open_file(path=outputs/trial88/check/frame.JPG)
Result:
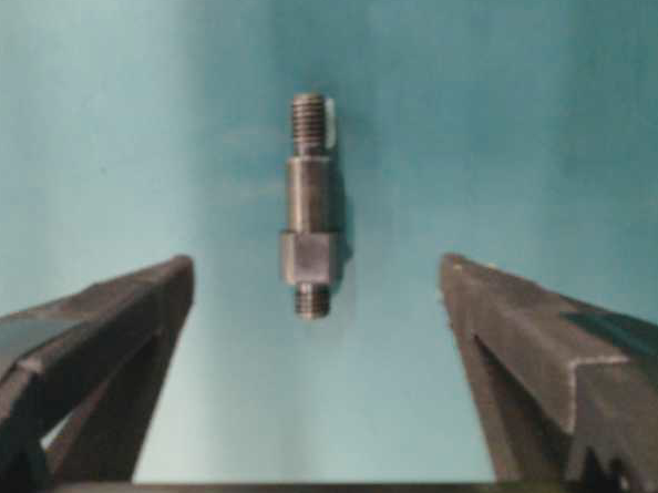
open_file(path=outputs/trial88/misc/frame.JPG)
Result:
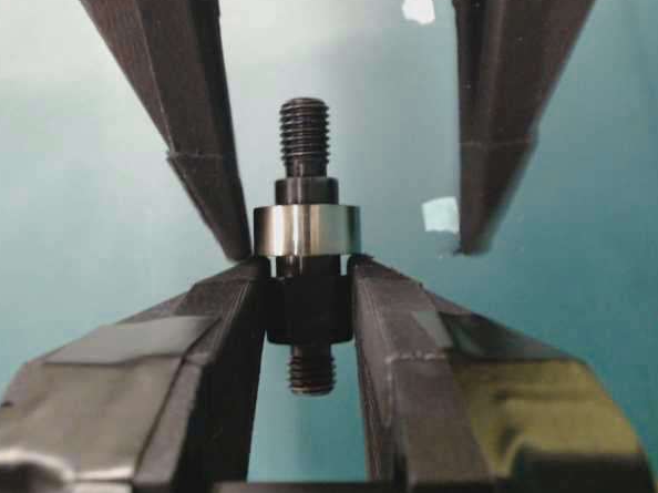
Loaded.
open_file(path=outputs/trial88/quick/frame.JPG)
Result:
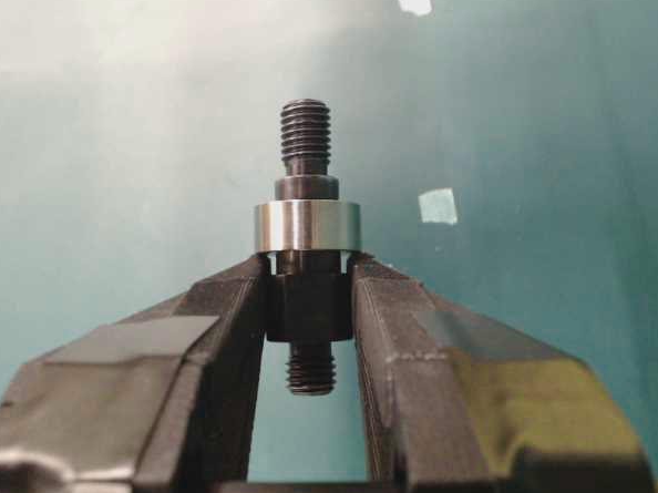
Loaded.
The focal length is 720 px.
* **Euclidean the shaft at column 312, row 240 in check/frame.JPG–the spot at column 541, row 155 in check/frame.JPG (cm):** 7.3
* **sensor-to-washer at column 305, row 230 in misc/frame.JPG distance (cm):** 15.4
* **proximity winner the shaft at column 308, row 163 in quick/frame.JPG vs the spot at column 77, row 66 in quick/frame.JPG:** shaft at column 308, row 163 in quick/frame.JPG
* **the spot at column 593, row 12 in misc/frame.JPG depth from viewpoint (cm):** 25.8
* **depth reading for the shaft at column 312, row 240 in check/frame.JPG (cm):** 21.0
